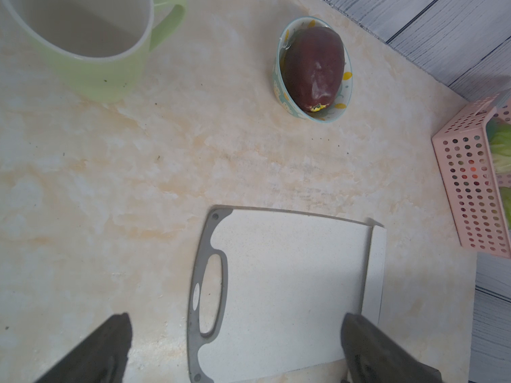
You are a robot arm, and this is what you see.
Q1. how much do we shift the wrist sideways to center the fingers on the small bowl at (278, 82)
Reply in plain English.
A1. Maybe 2.4in right.

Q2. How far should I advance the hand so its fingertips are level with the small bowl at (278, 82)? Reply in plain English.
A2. The small bowl at (278, 82) is 8.8in ahead.

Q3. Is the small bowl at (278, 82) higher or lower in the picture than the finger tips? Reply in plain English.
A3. The small bowl at (278, 82) is higher in the picture.

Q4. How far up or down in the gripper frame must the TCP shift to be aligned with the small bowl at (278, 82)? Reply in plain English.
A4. I'd say 2.8in up.

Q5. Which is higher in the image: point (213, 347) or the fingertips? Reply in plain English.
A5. In the image, the fingertips appear higher than point (213, 347).

